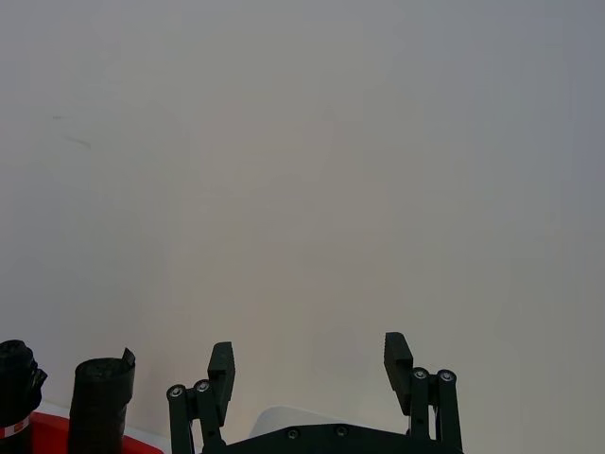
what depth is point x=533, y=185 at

Approximately 342 mm.

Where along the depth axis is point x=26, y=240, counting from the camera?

Approximately 454 mm.

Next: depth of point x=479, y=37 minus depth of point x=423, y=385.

Approximately 196 mm.

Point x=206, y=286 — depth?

Approximately 423 mm.

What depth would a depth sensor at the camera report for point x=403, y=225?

Approximately 371 mm.

